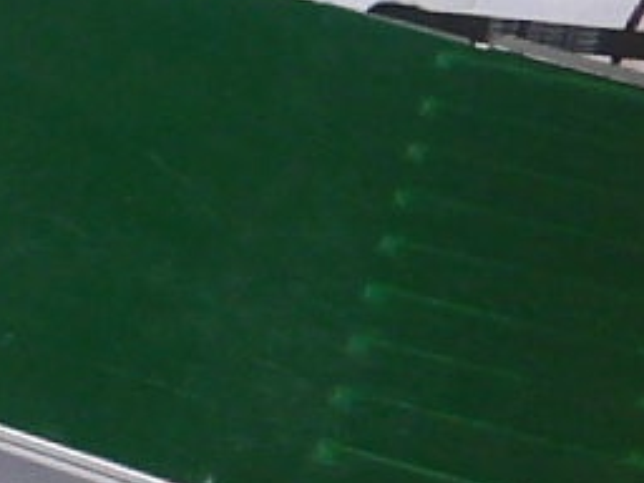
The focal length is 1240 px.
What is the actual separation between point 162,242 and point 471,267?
0.081 meters

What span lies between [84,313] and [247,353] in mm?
43

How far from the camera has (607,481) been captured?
1.004ft

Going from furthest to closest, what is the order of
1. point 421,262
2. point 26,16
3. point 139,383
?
point 26,16 → point 421,262 → point 139,383

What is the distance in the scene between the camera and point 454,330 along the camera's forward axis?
1.050 feet

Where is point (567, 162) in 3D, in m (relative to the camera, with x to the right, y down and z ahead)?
(0.066, -0.021, 0.343)

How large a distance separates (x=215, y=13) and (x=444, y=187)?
0.083m

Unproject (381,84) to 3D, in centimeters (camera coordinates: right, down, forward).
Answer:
(1.6, -4.4, 35.0)

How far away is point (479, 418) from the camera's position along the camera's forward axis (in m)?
0.310

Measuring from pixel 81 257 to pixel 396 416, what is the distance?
0.298 ft

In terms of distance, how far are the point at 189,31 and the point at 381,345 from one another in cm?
10.7

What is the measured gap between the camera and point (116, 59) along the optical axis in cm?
34.7

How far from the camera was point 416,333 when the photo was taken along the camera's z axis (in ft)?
1.046

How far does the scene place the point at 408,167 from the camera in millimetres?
339

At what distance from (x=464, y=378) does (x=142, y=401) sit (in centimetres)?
8.1

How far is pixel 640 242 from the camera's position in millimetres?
334

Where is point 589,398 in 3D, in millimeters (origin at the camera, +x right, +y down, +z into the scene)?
(66, 39, 315)

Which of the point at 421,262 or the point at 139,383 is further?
the point at 421,262

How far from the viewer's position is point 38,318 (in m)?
0.312

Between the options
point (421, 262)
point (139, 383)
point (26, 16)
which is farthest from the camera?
point (26, 16)

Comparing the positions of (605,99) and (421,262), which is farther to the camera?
(605,99)

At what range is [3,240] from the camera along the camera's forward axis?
1.051 ft
